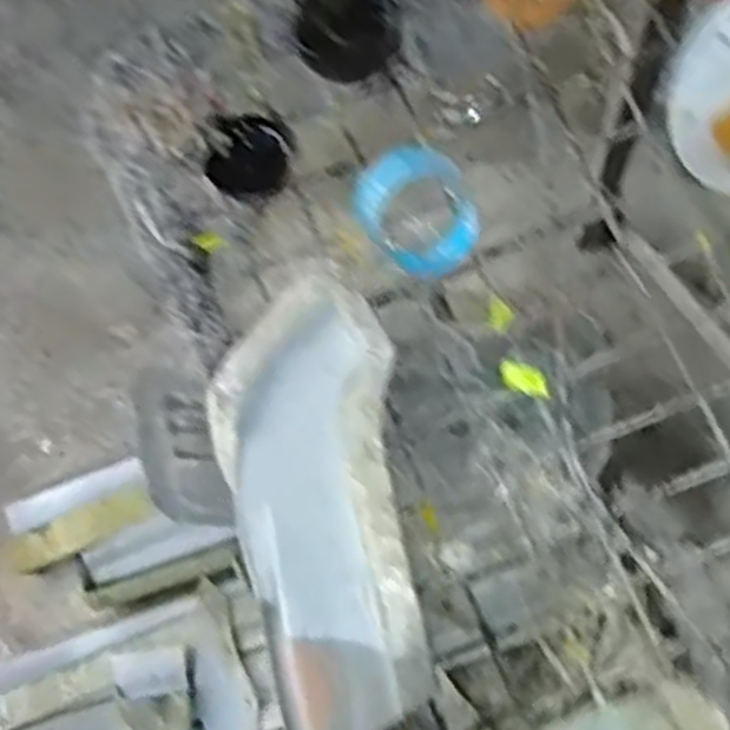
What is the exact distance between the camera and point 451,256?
26.58 inches

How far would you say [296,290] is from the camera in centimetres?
71.6

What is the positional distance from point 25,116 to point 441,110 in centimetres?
133.0

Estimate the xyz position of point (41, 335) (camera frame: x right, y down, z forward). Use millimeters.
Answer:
(-581, -49, 1657)

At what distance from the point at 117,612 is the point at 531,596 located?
35.20 inches

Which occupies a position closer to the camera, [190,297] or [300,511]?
[300,511]

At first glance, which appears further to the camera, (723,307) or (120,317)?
(120,317)

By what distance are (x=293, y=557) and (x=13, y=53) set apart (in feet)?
5.299

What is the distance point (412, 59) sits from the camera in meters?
0.763

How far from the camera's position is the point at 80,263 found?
1695 millimetres

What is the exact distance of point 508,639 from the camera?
2.223ft

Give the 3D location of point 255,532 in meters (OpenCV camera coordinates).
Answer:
(-0.081, 0.125, 0.666)

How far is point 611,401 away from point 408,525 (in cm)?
18.8

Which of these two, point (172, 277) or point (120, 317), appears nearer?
point (172, 277)

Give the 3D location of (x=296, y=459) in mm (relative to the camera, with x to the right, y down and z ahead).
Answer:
(-51, 72, 679)

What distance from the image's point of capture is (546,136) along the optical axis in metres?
0.777

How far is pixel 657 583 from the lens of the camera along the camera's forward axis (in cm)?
68.0

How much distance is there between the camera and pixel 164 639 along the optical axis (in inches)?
53.34

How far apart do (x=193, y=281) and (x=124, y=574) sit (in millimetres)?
799

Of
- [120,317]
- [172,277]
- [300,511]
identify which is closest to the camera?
[300,511]

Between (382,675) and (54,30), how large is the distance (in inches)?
66.22

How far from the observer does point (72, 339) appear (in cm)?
163.7

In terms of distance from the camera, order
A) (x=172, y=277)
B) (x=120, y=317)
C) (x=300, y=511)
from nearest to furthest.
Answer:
(x=300, y=511), (x=172, y=277), (x=120, y=317)
